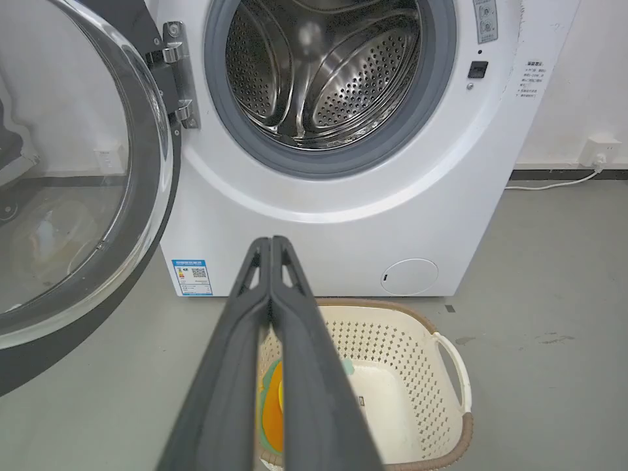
- How far into the scene is the cream basket at (419,366), counting from the camera in mm? Don't use digits.
- Five hundred thirty-eight millimetres
- How far does the white washing machine at (321,222) sit from the cream basket at (419,366) in mm? Don't use digits.
- Two hundred eighty-five millimetres
- Tell me the distance from the camera to the white washing machine at (321,222). (in mm) Don't use digits.
- Five hundred seventy-five millimetres
- Depth to the spot at (135,220), please. (in mm) Don't use digits.
- Three hundred thirty-five millimetres
- From this vantage point, how far off is the spot at (42,358) in mm? Don't use digits.
- Three hundred six millimetres
- Please identify which of the spot at (523,347) and the spot at (473,214) is nearest the camera.
- The spot at (473,214)
- How far does the spot at (473,214) sit from the spot at (135,220) in mm? Don't use digits.
- Five hundred thirty-six millimetres
